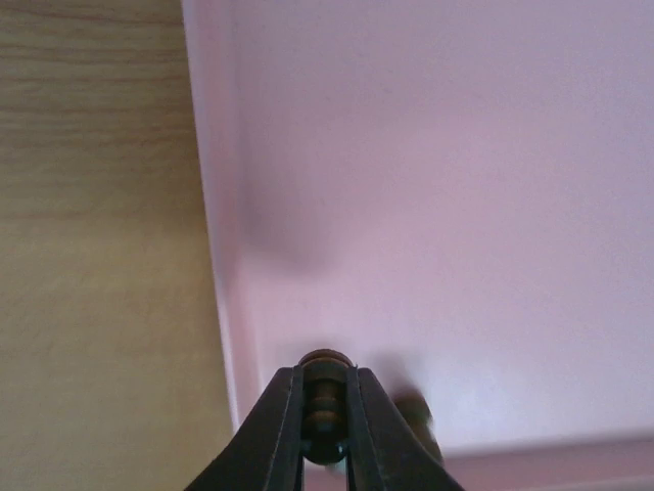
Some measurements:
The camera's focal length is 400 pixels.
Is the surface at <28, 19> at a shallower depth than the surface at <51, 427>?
Yes
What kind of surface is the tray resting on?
It's resting on a light brown surface with a wood grain.
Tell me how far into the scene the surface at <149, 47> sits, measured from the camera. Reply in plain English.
I'd estimate 107mm.
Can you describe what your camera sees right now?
I'm looking down at a pink tray with raised edges on a light wood-grain surface. At the bottom of the view, my dark gripper fingers are around a dark brownish, rounded object. Another small, blurry brownish object is partly hidden behind the right finger.
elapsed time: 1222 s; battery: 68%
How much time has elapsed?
1222 seconds
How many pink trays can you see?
Just one.
